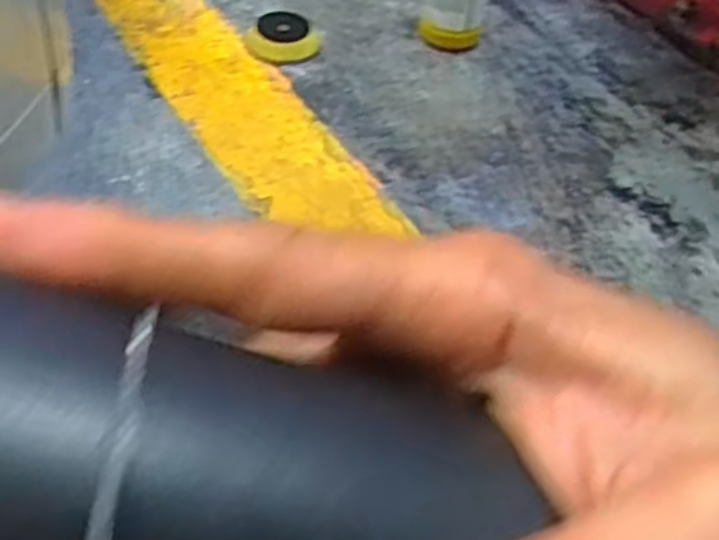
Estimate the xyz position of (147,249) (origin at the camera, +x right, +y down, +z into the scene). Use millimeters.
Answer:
(-33, -3, 138)

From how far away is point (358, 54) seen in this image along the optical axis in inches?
47.42

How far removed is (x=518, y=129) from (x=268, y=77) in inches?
12.71

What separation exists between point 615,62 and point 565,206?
0.331 meters

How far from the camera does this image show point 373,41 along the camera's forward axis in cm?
122.3

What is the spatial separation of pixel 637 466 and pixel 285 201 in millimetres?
885

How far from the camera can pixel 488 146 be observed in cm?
110.6

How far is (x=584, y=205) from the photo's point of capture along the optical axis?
1.038 metres

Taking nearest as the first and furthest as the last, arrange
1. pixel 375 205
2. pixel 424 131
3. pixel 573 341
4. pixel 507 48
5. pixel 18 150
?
pixel 573 341, pixel 18 150, pixel 375 205, pixel 424 131, pixel 507 48

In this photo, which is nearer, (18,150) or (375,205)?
(18,150)

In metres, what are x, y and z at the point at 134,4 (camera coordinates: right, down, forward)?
(-0.329, -0.388, 1.270)

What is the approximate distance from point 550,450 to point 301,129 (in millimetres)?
960

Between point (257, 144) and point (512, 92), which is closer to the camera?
point (257, 144)

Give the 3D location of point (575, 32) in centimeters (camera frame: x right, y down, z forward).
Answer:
(30.2, -33.5, 128.2)

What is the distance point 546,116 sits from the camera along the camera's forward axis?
1143 millimetres

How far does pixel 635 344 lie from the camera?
0.516 feet

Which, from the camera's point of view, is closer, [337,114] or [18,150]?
[18,150]

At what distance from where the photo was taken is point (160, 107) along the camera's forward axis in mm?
1113

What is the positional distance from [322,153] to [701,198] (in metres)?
0.434

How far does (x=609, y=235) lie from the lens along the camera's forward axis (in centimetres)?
100.9

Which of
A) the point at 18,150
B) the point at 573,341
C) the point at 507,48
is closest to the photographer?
the point at 573,341

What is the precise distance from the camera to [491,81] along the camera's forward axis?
120.6 cm

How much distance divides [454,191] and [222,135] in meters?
0.288
